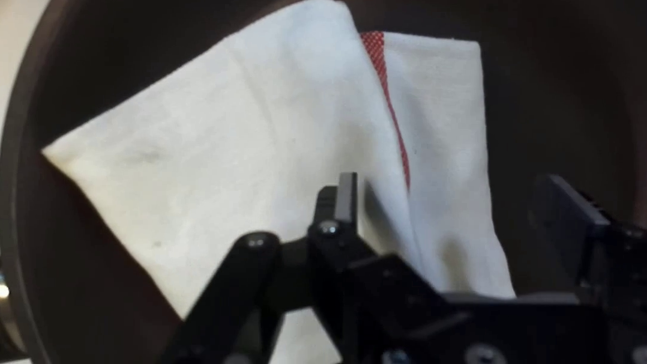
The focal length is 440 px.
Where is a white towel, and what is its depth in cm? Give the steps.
Pixel: (199, 164)
Opposite edges: (60, 169), (485, 142)
Apparent size = sqrt((485 - 60)^2 + (169 - 142)^2) = 426 px
Actual size ≈ 17.0 cm
Distance = focal length * actual size / apparent size = 440 * 17.0 / 426 = 17.6 cm
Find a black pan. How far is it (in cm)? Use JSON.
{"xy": [602, 14], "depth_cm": 19.5}
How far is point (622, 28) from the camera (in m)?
0.195
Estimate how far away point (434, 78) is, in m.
0.183
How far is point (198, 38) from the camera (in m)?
0.189
